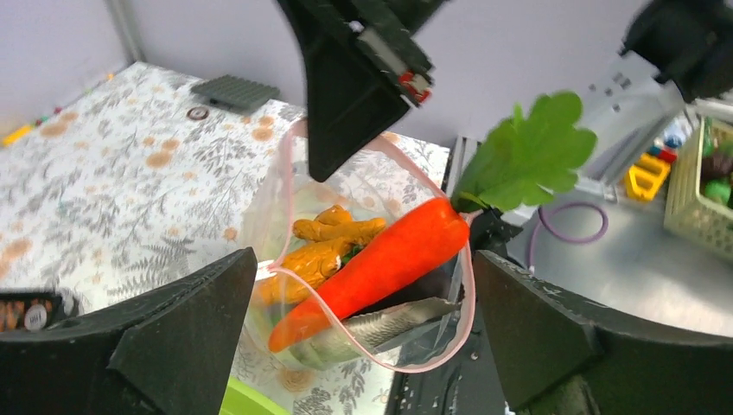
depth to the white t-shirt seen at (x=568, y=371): No white t-shirt visible.
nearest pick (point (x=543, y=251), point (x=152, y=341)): Point (x=152, y=341).
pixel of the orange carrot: (x=380, y=259)
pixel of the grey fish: (x=380, y=324)
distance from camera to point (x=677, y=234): 644 millimeters.
